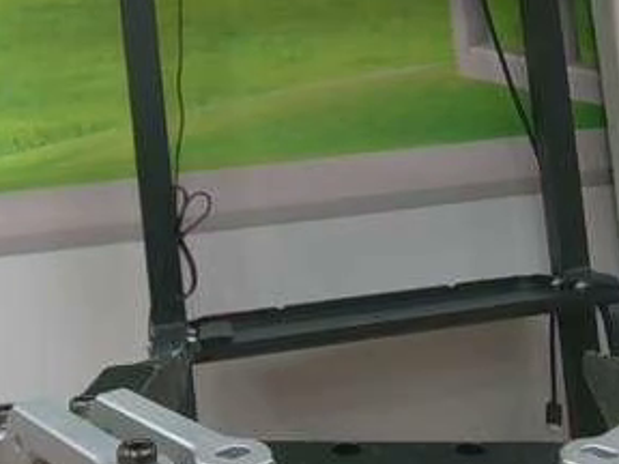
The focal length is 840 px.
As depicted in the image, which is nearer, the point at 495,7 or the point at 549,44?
the point at 549,44

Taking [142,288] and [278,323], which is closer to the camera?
[278,323]

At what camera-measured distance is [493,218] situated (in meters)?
1.188

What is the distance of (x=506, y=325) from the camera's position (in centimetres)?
118.9

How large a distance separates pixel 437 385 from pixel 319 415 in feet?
0.559

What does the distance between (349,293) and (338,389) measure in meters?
0.134

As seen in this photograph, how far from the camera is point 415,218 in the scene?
1.177 metres

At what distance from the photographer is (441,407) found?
1.190 m

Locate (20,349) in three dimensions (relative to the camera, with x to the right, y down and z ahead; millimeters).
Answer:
(-380, 153, 1136)

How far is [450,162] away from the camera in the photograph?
1.179 meters

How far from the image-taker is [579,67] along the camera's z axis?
118.8 cm

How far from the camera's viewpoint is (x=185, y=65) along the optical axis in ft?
3.745

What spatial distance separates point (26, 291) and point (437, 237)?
560mm

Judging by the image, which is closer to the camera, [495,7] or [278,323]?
[278,323]

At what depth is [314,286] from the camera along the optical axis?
117.0 centimetres

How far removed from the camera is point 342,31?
1159 mm

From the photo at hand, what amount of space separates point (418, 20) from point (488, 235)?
0.321 m

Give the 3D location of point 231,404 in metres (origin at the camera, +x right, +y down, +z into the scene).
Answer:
(-0.105, 0.234, 1.165)

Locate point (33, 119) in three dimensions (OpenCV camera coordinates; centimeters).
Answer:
(-36.7, -15.1, 112.7)

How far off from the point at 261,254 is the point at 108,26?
1.217 feet

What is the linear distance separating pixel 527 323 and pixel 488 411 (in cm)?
13.6
